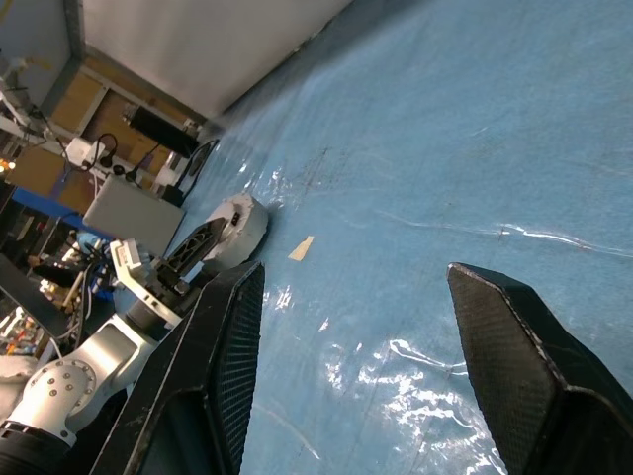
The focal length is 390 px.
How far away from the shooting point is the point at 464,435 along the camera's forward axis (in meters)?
0.16

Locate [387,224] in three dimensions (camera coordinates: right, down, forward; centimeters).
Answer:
(5.1, -1.2, 27.3)

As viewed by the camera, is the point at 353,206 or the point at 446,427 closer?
the point at 446,427

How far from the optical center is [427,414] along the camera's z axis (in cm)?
18.0

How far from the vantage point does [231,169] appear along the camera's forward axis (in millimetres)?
711

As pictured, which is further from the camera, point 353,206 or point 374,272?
point 353,206

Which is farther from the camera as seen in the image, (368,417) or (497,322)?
(368,417)

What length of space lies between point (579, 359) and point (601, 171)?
142 mm

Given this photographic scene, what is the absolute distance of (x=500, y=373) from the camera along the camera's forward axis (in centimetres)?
7.6

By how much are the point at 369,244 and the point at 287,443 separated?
0.465 ft

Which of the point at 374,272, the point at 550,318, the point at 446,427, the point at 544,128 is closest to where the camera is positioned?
the point at 550,318

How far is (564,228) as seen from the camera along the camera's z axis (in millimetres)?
170

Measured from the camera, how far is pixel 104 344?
1.101 feet

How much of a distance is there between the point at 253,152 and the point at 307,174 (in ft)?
0.78

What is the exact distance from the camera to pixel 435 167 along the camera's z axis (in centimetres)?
25.9

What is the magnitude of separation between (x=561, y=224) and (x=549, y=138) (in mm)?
53

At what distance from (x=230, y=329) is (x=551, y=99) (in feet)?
0.71

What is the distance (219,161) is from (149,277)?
53.4 centimetres

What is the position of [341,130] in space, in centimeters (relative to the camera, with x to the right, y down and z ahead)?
(2.9, -11.5, 40.6)

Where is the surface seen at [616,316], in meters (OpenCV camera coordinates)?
(0.109, 0.027, 0.140)

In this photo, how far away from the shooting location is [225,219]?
0.43 m

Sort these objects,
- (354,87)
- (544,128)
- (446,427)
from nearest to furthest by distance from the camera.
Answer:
(446,427), (544,128), (354,87)

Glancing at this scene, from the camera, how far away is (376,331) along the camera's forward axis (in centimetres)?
23.3
